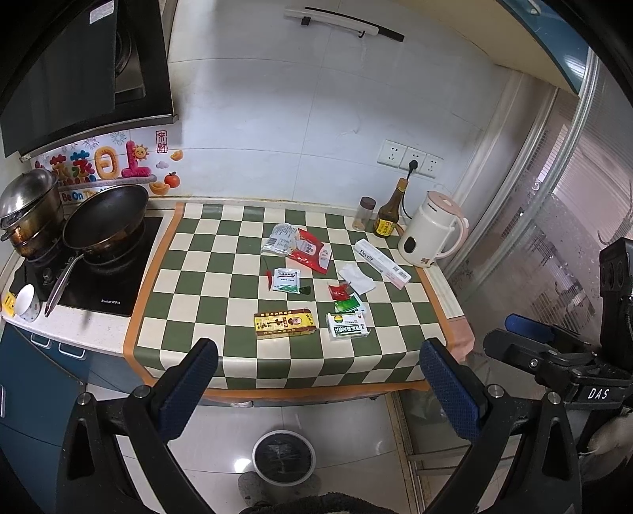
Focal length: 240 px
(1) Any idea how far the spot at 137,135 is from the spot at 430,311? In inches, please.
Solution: 42.8 inches
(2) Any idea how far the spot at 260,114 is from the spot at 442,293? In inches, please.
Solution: 31.8 inches
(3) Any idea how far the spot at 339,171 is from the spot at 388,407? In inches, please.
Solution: 49.2 inches
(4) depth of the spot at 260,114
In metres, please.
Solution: 0.585 metres
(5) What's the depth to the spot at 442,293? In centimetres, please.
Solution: 73.8 centimetres
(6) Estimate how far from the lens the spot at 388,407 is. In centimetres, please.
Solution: 118.7 centimetres
